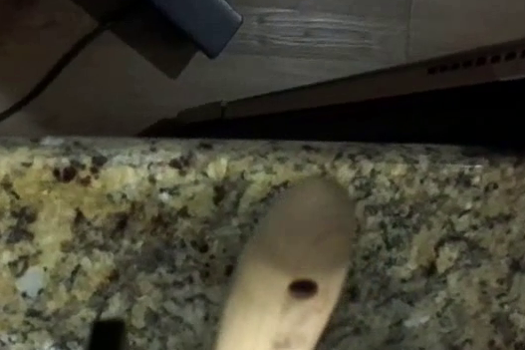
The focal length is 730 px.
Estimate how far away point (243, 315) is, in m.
0.155
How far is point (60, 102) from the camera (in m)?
1.130
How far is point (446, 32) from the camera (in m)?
1.284
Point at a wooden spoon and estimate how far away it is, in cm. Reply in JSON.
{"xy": [293, 262], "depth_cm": 14.1}
